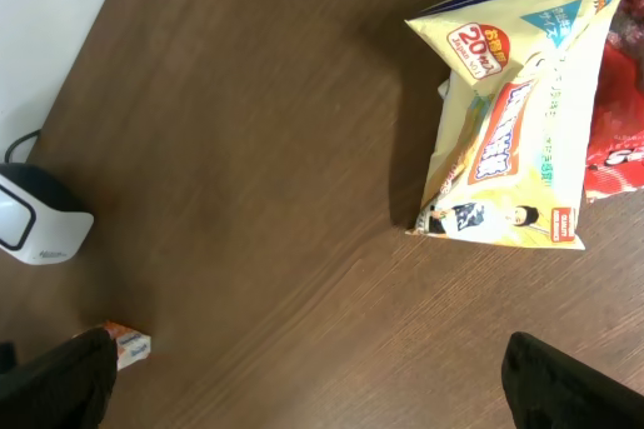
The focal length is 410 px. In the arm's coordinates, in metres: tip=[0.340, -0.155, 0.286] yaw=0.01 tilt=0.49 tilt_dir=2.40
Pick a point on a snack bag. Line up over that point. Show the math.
Snack bag: at (515, 34)
Where the gripper would land: (421, 217)
Offset right in the image ~ 0.057 m
Offset up in the image ~ 0.121 m
Image right, in the arm's axes = (cos(yaw), sin(yaw)) = (cos(0.01), sin(0.01)) = (1.000, 0.010)
Image up, in the arm's axes = (-sin(yaw), cos(yaw)) = (-0.010, 1.000)
Move = offset right * image right + offset up * image up = 0.057 * (1.000, 0.010) + 0.121 * (-0.010, 1.000) = (0.056, 0.122) m
New position = tip + move = (0.340, -0.155) + (0.056, 0.122) = (0.396, -0.033) m
Distance to move = sqrt(0.056**2 + 0.122**2) = 0.134 m
Lined up to begin with (within 0.02 m)? 0.134 >= 0.02, so no
